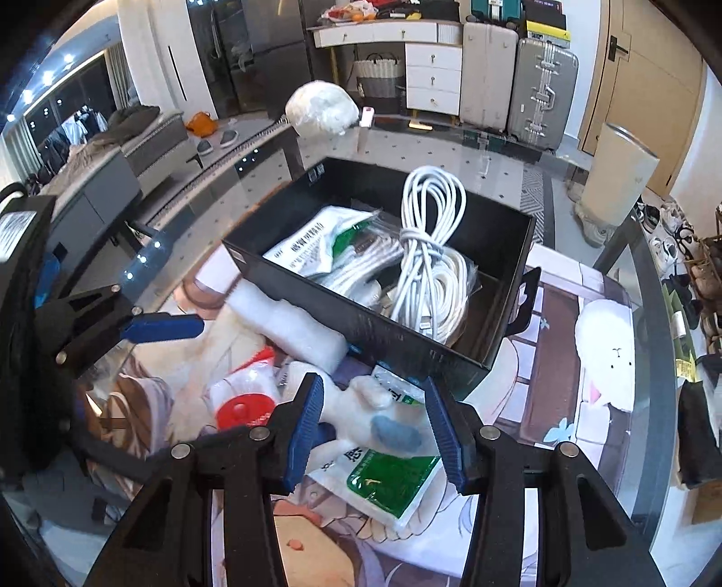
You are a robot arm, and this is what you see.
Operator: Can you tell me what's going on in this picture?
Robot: A black gripper with blue-tipped fingers hovers over a glass table with a cartoon-printed mat, where a black box holding white cables sits among small packets and soft items in a cluttered living space.
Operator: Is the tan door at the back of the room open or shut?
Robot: Shut
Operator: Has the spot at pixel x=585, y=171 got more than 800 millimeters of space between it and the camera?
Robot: Nope.
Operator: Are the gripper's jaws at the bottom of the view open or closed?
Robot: The gripper is open, with a clear gap between its two fingers.
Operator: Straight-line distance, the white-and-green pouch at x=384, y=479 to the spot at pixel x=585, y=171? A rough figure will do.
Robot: About 550 millimeters.
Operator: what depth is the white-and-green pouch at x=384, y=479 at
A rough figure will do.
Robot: About 139 millimeters.
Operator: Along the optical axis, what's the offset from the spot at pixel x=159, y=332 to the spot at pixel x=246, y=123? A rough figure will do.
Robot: About 1664 millimeters.
